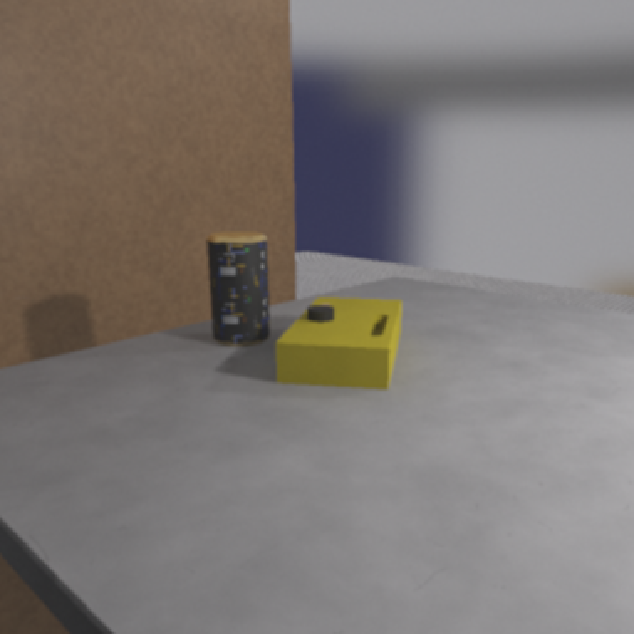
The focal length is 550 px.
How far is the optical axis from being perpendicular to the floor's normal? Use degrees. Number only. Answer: 15
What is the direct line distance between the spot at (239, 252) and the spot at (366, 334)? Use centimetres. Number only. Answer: 17.1
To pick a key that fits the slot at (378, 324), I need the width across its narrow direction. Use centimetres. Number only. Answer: 1.5
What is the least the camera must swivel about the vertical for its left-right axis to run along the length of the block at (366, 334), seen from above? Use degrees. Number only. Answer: 78
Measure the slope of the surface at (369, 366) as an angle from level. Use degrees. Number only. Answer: 90
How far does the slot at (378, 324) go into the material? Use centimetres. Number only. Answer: 1.8
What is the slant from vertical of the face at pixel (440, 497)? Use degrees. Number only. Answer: 90
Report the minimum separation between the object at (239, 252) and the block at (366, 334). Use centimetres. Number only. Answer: 4.5
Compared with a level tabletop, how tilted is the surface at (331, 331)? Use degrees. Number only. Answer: 0
